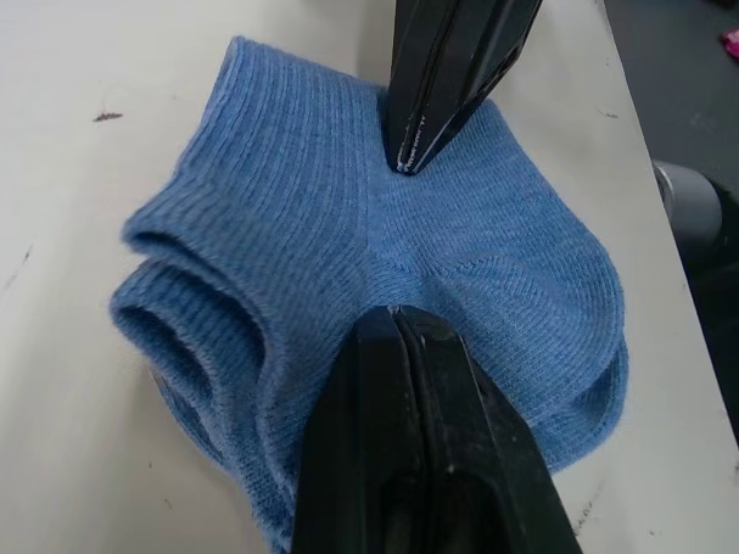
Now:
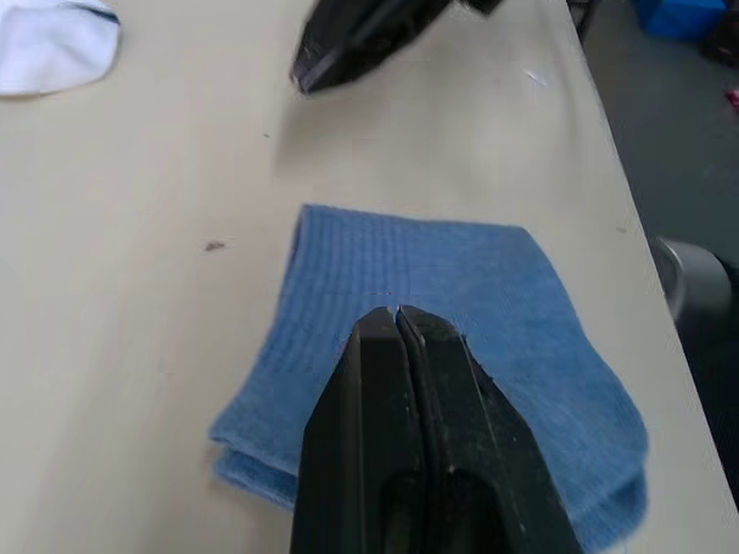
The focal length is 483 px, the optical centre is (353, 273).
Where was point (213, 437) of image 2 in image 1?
moved
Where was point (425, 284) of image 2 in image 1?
[371, 160]
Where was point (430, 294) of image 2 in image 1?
[376, 172]
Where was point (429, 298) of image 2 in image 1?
[374, 177]
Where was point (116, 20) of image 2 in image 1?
out of view
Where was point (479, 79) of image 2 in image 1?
out of view
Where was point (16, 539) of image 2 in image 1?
out of view
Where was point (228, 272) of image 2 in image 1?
[124, 147]
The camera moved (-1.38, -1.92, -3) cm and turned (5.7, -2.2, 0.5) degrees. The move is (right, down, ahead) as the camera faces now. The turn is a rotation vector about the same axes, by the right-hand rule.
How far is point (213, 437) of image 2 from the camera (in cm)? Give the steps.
Match in image 1: it moved, so can't triangulate
Depth by eye ≈ 11.9 cm
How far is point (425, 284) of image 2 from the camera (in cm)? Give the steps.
Match in image 1: (371, 160)
Lens distortion: small
Corrected for the turn = (371, 160) rotated by (-5.7, 2.2, -0.5) degrees = (388, 209)
Disparity in y = 209 - 284 = -75 px
Pixels from centre = 209 - 273 = -64 px
Depth = (focal length * move down - pixels from centre * move ahead) / disparity = (483 * (-1.92) - (-64) * (-3)) / (-75) = (-927.36 - 192) / (-75) = -1119.36 / (-75) = 14.9 cm
